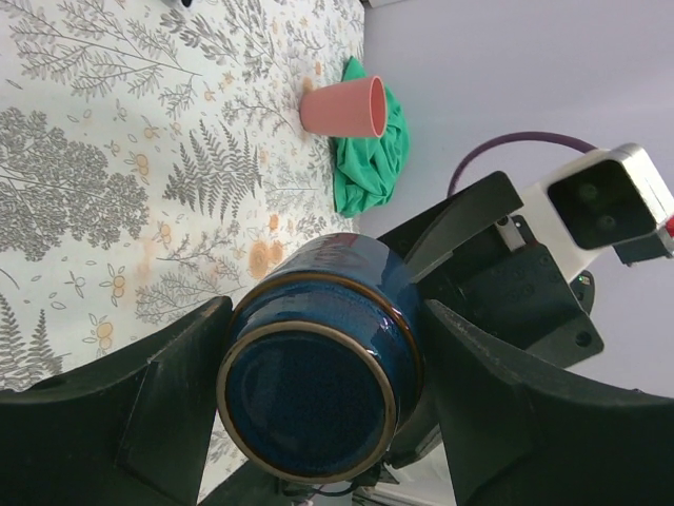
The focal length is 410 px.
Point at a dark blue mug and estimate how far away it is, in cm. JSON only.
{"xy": [321, 374], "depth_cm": 10.5}
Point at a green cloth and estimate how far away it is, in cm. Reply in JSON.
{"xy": [369, 163], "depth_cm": 68.4}
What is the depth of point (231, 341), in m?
0.121
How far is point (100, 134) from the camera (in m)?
0.289
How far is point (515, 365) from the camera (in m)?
0.085
